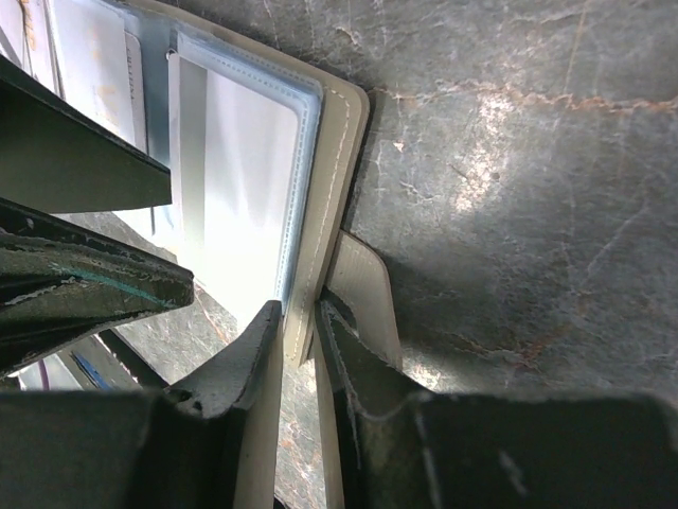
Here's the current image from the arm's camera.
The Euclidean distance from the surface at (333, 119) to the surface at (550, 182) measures 0.053 metres.
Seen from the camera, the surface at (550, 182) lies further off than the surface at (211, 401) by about 0.024 metres.
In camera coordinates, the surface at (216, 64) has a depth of 0.136 metres.
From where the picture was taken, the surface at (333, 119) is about 0.116 metres away.
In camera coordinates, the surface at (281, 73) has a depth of 0.123 metres.
